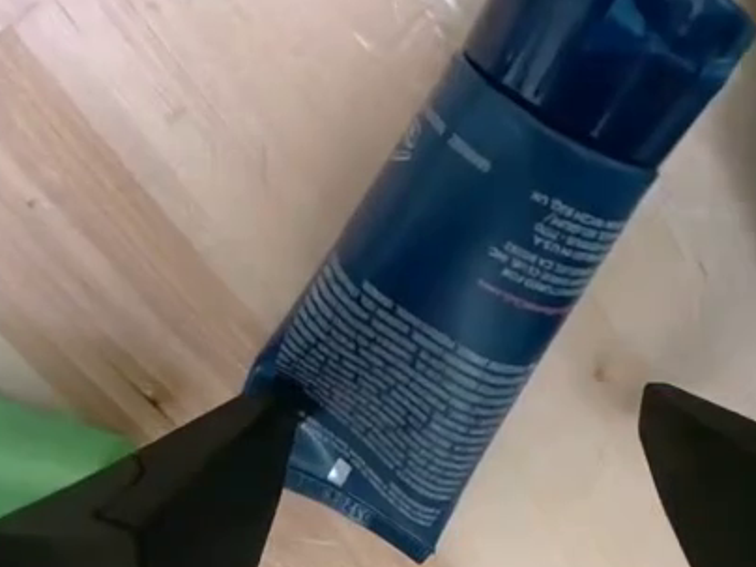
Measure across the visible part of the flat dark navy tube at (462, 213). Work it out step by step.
Physical size ≈ 3.2 cm
Opposite edges: (384, 164), (584, 289)
Apparent size = sqrt((584 - 384)^2 + (289 - 164)^2) = 236 px
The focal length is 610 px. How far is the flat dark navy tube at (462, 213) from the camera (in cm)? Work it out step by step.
Distance = focal length * physical size / apparent size = 610 * 3.2 / 236 = 8.3 cm
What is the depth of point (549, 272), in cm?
8.0
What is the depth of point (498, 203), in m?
0.076
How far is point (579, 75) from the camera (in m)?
0.068
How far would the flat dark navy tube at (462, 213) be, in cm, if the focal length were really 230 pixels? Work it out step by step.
Distance = focal length * physical size / apparent size = 230 * 3.2 / 236 = 3.1 cm
